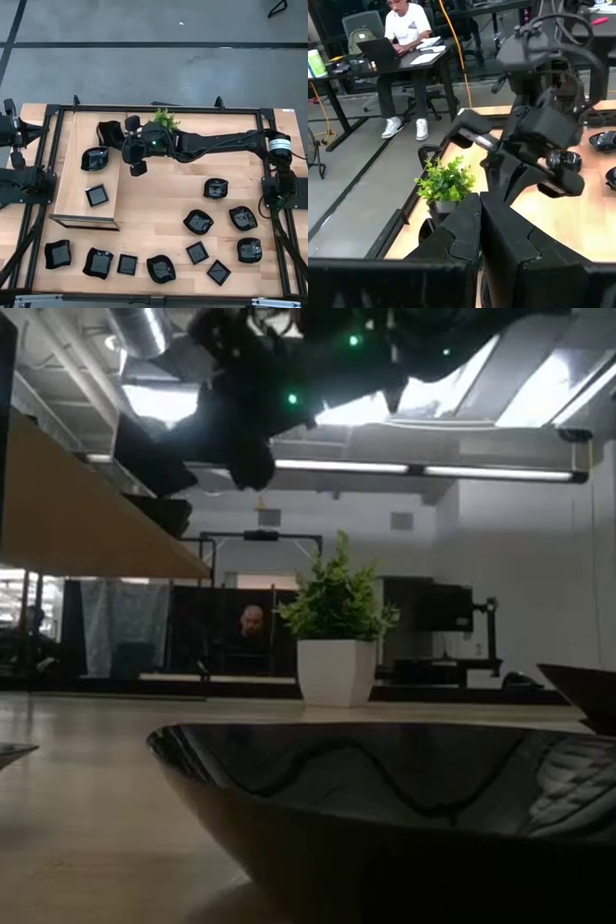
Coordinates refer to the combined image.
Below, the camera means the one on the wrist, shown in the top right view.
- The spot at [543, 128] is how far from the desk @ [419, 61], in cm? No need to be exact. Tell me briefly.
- The 3D distance between the desk @ [419, 61] and the spot at [543, 128] comes to 188 centimetres.
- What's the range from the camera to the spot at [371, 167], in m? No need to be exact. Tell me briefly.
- The estimated depth of the spot at [371, 167] from the camera is 2.27 metres.
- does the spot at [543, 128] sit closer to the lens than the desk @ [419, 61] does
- Yes.
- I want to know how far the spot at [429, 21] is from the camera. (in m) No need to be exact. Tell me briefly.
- Along the camera's viewing axis, the spot at [429, 21] is 2.68 metres out.
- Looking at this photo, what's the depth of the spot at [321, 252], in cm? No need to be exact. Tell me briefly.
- In this image, the depth of the spot at [321, 252] is roughly 158 centimetres.
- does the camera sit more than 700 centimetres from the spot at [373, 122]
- No.
